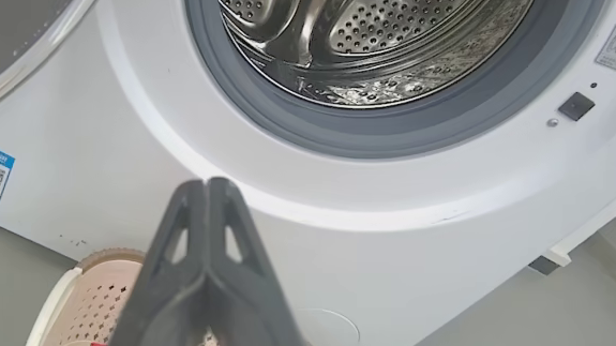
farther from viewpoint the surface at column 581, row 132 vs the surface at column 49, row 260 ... The surface at column 49, row 260
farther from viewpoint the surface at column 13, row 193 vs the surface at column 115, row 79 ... The surface at column 13, row 193
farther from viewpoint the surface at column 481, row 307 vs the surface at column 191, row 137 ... The surface at column 481, row 307
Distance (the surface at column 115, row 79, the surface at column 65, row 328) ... 255 millimeters
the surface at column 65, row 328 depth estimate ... 498 millimeters
